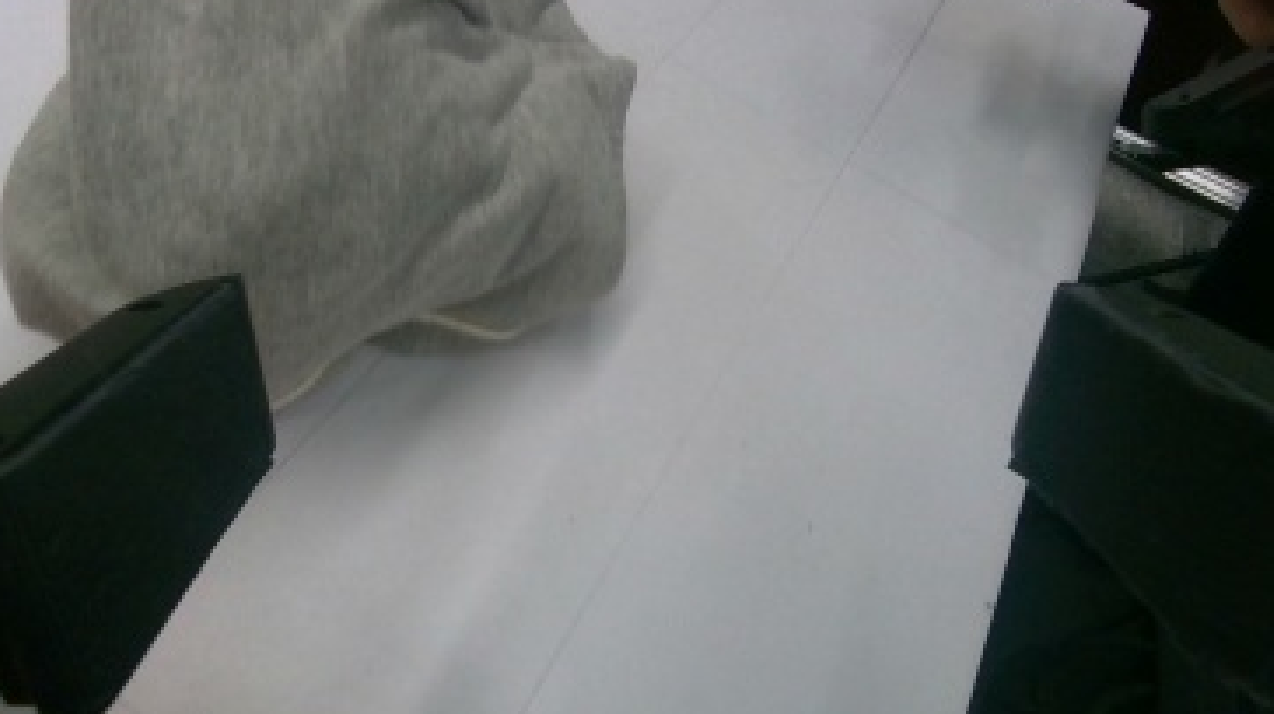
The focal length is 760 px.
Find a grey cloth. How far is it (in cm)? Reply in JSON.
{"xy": [330, 120], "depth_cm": 16.1}
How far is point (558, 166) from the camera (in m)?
0.20
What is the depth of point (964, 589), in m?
0.23
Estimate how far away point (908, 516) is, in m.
0.24
